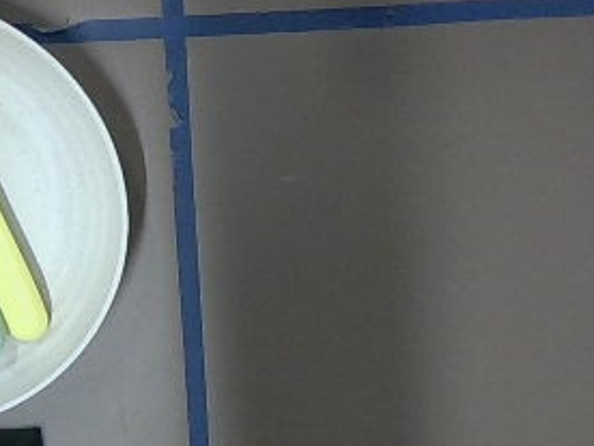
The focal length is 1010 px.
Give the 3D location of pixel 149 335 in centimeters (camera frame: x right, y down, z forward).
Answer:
(-7.1, 5.4, 48.5)

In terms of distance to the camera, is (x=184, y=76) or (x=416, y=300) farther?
(x=416, y=300)

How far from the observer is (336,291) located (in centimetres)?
48.9

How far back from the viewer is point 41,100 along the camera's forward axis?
452mm

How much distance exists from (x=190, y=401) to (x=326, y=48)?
0.601ft

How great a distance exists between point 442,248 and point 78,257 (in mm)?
173

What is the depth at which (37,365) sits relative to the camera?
0.466 m

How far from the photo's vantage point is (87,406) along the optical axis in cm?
49.1

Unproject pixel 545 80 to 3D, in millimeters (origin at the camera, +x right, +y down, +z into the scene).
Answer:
(116, -67, 474)

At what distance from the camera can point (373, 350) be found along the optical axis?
0.498 meters

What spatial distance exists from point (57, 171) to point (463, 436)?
0.789 ft

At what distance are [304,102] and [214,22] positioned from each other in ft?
0.181

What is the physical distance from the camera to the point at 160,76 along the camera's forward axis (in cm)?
45.8

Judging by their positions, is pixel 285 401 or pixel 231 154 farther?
pixel 285 401

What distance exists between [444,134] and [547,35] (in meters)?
0.066

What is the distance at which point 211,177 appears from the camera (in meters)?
0.471

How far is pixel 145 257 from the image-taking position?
18.76 inches

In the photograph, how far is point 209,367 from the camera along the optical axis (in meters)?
0.492

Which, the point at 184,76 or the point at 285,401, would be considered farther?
the point at 285,401

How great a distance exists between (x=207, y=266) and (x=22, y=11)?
14.4 cm

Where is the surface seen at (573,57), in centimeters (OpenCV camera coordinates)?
(12.9, -7.8, 47.3)
